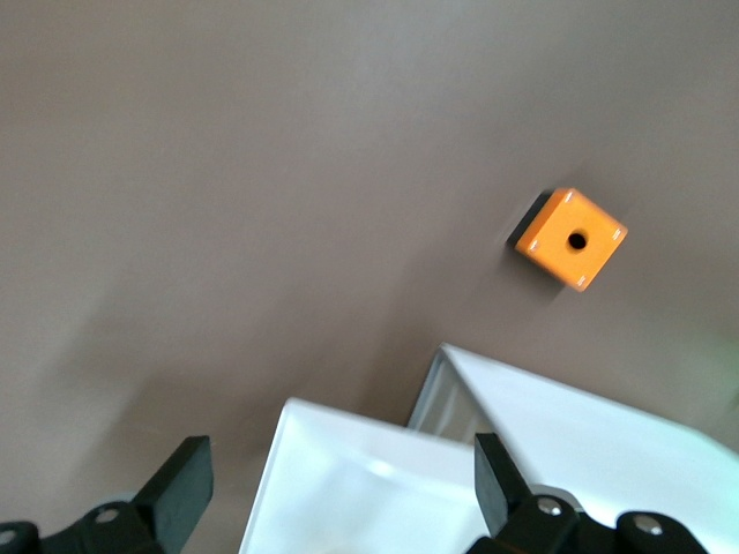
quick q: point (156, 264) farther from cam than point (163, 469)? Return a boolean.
true
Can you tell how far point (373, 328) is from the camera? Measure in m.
approximately 0.516 m
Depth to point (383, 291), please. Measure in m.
approximately 0.509 m
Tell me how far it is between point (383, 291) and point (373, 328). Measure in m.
approximately 0.045 m
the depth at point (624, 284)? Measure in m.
approximately 0.523 m
